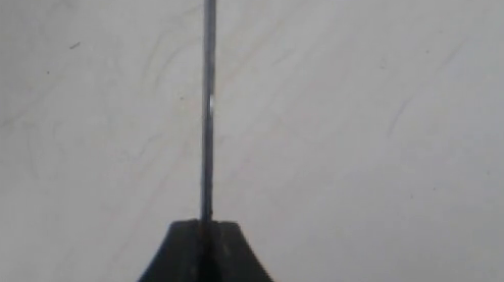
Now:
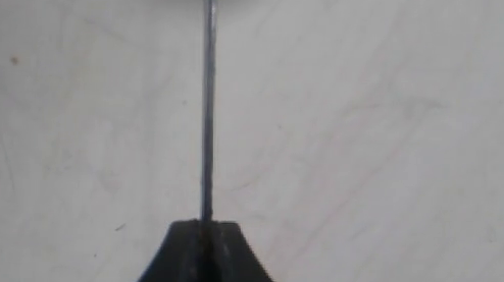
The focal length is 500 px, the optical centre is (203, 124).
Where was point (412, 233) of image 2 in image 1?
[324, 59]
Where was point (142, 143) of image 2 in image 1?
out of view
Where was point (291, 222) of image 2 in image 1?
[227, 46]
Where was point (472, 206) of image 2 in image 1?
[373, 36]
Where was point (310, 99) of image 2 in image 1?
out of view
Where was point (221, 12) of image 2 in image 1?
out of view
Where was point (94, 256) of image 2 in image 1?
[47, 72]
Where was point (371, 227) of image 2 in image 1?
[293, 53]
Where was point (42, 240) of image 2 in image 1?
out of view
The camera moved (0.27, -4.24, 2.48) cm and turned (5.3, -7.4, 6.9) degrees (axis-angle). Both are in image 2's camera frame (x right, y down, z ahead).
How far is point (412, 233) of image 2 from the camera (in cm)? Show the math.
Same point in image 1: (324, 59)
Lens distortion: small
Without the rotation = (324, 59) rotated by (-5.3, 7.4, -6.9) degrees = (387, 85)
Parallax in y = 85 - 233 = -148 px
Pixels from centre = 85 - 124 = -39 px
Depth = (focal length * move down - pixels from centre * move ahead) / parallax = (500 * (-4.24) - (-39) * 2.48) / (-148) = (-2120 - (-96.72)) / (-148) = -2023.28 / (-148) = 13.7 cm
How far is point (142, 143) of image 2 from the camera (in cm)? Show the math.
Same point in image 1: out of view, so can't triangulate
Estimated depth: about 15.7 cm
